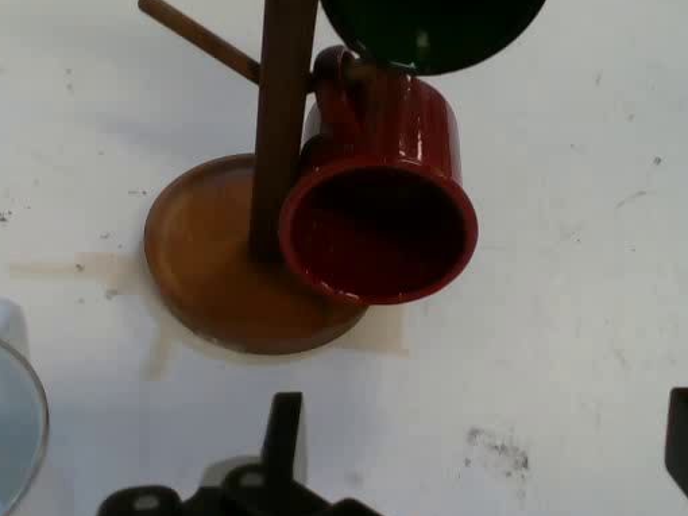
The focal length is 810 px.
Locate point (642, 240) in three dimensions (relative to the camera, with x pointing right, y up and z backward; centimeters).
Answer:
(19.9, 1.2, -55.0)

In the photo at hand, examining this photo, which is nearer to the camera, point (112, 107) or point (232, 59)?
point (232, 59)

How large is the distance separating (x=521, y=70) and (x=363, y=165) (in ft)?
1.08

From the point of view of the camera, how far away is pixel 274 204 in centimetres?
43.3

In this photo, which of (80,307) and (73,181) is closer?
(80,307)

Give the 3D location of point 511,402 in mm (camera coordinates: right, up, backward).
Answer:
(94, -81, -456)

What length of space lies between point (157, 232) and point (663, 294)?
1.035ft

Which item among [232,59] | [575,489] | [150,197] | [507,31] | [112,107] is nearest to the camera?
[507,31]

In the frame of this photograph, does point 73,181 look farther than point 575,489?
Yes

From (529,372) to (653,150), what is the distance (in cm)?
23.7

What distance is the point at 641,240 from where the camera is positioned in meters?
0.55

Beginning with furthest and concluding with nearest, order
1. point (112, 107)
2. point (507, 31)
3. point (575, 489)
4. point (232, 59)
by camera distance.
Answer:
1. point (112, 107)
2. point (575, 489)
3. point (232, 59)
4. point (507, 31)

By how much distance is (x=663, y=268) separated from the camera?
21.03 inches

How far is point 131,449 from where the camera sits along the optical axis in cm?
41.4

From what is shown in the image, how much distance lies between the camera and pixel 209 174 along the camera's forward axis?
51.7 centimetres

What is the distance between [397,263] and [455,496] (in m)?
0.13

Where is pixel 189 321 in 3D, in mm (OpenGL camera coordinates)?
(-86, -36, -455)

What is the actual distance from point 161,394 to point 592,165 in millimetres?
349

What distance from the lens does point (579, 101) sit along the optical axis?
641 mm

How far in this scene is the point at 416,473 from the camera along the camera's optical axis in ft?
1.38

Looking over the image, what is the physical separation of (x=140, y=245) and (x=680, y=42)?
0.49 metres

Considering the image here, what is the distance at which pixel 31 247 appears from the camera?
1.616 feet

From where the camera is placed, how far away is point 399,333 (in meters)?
0.48
